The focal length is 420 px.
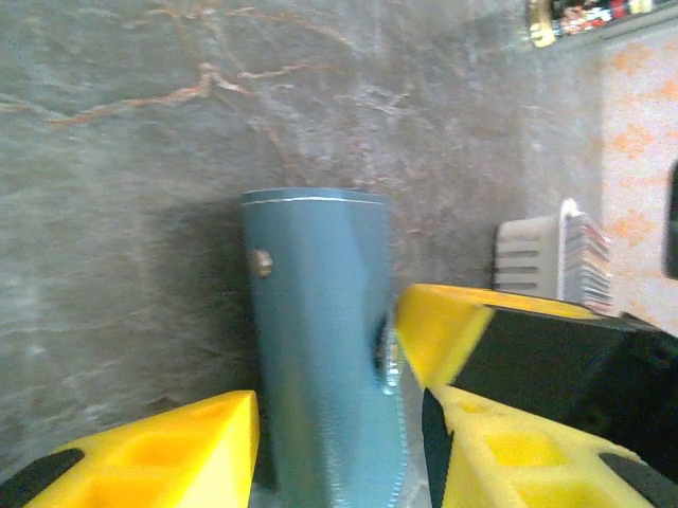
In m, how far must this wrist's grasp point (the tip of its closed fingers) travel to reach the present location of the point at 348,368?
0.018

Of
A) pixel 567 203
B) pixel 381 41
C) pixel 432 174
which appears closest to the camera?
pixel 381 41

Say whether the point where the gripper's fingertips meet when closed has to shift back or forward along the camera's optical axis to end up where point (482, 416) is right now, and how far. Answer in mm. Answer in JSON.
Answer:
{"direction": "back", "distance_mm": 20}

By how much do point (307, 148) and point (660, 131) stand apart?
72.6cm

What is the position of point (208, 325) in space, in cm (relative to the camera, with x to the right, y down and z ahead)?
(-3.2, 1.8, 10.7)

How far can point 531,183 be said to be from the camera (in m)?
0.331

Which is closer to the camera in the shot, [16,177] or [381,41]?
[16,177]

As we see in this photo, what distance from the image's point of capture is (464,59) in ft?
0.767

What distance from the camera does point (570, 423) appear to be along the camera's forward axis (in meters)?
0.112

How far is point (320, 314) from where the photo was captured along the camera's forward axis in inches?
4.11

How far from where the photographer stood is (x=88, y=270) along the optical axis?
0.280ft

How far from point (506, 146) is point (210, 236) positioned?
0.245 metres

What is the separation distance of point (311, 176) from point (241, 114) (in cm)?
3.1

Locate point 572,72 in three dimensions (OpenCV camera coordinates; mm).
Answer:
(268, -205, 463)

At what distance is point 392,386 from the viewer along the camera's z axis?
0.132 m

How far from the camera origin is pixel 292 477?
0.355ft

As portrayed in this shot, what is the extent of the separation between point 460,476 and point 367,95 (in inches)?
5.38

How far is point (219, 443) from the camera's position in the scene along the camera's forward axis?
0.233 ft

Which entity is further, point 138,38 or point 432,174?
point 432,174

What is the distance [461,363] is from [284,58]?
0.108 metres

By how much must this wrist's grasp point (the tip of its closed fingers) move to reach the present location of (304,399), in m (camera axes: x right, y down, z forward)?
(-0.009, 0.002, 0.011)

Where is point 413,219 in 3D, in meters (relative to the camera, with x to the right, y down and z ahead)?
(0.036, -0.016, 0.187)

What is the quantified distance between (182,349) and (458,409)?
0.213ft

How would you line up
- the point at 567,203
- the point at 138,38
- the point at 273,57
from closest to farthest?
the point at 138,38 < the point at 273,57 < the point at 567,203

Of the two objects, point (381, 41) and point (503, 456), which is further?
point (381, 41)

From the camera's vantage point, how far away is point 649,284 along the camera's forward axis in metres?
0.600

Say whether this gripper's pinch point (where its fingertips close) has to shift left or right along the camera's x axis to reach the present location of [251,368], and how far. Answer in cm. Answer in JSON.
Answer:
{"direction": "left", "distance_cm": 2.4}
